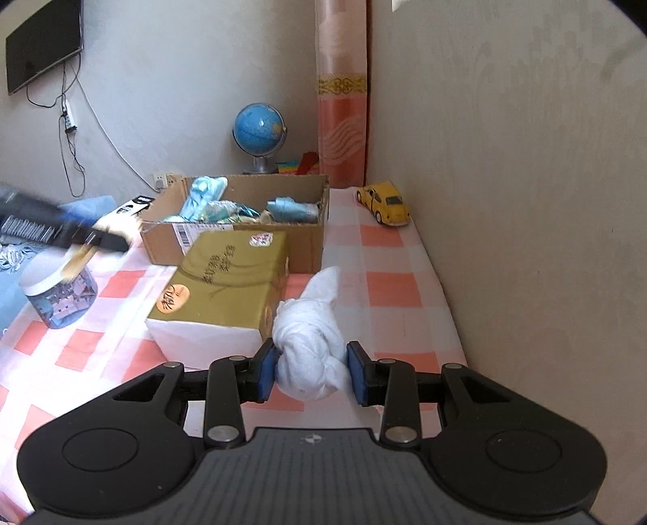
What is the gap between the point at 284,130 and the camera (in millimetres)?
1065

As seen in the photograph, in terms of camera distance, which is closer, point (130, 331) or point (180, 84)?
point (130, 331)

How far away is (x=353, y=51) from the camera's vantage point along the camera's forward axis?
671mm

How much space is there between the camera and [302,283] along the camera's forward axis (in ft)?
1.069

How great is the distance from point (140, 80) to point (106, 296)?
127.9cm

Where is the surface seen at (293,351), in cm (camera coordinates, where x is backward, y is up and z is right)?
(-11.9, -3.1, -0.8)

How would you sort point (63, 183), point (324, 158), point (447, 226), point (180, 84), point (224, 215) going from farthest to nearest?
point (63, 183)
point (180, 84)
point (324, 158)
point (224, 215)
point (447, 226)

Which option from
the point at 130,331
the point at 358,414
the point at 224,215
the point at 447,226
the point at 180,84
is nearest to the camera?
the point at 358,414

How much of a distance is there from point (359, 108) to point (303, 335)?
0.853 metres

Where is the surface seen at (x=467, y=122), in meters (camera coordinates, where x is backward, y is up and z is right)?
(-0.236, 0.148, 0.149)

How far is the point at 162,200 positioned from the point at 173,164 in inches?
44.15

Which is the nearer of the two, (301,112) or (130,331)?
(130,331)

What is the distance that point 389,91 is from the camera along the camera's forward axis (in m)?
0.538

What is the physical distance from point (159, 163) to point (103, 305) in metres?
1.248

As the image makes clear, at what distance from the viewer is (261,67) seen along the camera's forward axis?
3.365ft

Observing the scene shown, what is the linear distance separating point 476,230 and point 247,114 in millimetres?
1027

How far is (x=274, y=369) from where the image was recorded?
120 millimetres

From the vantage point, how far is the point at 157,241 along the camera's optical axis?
0.331 metres

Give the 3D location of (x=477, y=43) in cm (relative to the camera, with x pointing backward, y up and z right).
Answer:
(-17.9, 21.0, 14.8)

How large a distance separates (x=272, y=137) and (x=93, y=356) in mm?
1016

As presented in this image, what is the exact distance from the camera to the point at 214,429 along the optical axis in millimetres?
57

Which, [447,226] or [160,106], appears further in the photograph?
[160,106]

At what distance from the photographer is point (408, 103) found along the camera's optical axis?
0.420 m
